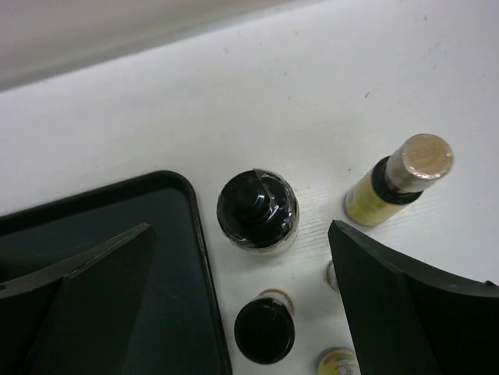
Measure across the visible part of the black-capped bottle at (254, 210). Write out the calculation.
True size ≈ 5.8 cm
Opposite edges: (219, 225), (294, 195)
Size in the image = √((294 - 219)² + (225 - 195)²) = 81 px
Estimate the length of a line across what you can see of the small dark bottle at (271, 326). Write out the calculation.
True size ≈ 4.0 cm
Opposite edges: (235, 326), (294, 326)
Size in the image = 294 - 235 = 59 px
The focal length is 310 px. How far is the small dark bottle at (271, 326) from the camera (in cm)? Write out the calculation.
Distance from the camera = focal length · true size / size in the image = 310 · 4.0 / 59 = 21.0 cm
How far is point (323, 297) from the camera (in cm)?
30.1
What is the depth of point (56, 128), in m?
0.390
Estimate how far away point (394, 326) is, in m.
0.082
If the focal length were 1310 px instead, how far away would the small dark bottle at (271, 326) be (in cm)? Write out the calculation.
Distance from the camera = focal length · true size / size in the image = 1310 · 4.0 / 59 = 88.8 cm
